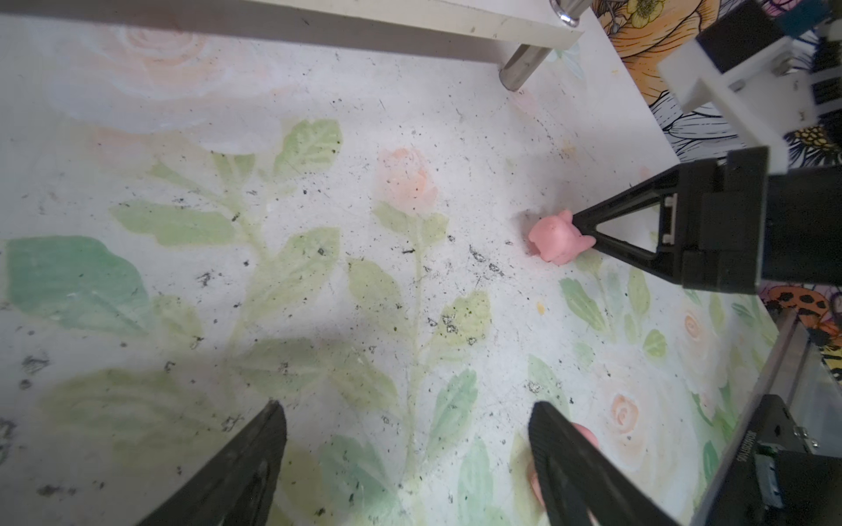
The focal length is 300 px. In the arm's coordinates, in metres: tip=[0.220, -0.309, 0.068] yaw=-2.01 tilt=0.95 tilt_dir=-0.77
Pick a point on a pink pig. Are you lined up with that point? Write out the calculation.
Pink pig: at (559, 242)
Where the gripper would land if lowered vertically: (358, 413)
Gap right in the image ≈ 0.133 m
Gap up in the image ≈ 0.100 m
Image right, in the arm's axes = (cos(yaw), sin(yaw)) = (cos(-2.01), sin(-2.01)) = (-0.425, -0.905)
Image up, in the arm's axes = (-sin(yaw), cos(yaw)) = (0.905, -0.425)
Move = gap right × image right + gap up × image up = 0.133 × (-0.425, -0.905) + 0.100 × (0.905, -0.425) = (0.034, -0.163) m
Goal = tip + move = (0.220, -0.309) + (0.034, -0.163) = (0.254, -0.472) m
Length of the move = √(0.034² + (-0.163)²) = 0.167 m
Lined up (within 0.02 m)? 0.167 ≥ 0.02, so no
